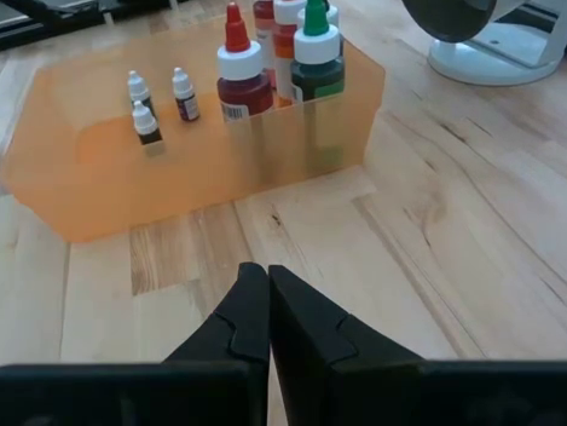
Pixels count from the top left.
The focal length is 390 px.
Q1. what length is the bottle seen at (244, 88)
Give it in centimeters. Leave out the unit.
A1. 5.7

